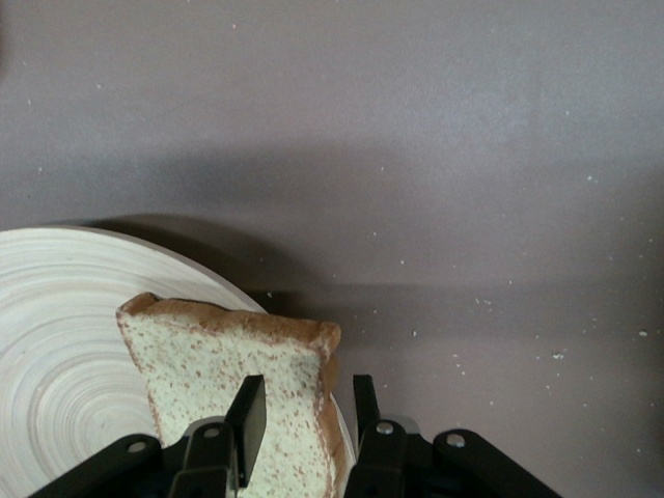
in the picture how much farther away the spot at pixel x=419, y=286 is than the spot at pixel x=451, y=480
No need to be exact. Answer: by 5 inches
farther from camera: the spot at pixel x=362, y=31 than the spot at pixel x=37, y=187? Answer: No.
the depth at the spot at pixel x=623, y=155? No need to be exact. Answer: The camera is 8 inches from the spot at pixel x=623, y=155.
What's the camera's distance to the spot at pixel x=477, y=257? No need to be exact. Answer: I'd estimate 9 inches.
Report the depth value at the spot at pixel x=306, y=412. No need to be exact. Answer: Around 7 inches.
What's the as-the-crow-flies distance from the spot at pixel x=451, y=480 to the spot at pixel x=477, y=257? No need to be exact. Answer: Around 6 inches, point to point.
